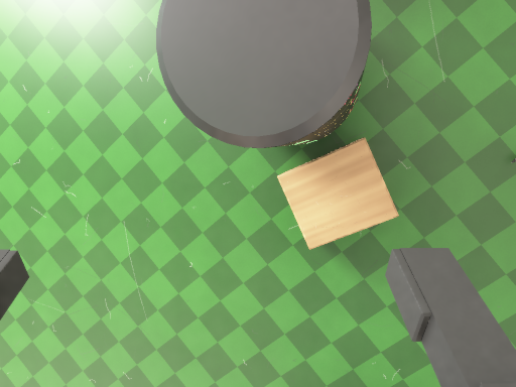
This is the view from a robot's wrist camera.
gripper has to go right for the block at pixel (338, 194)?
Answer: Yes.
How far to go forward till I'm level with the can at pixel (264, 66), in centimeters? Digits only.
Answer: 5.5
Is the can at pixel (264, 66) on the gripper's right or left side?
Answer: right
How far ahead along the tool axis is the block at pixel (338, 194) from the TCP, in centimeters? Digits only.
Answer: 10.4
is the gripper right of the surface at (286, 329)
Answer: No.
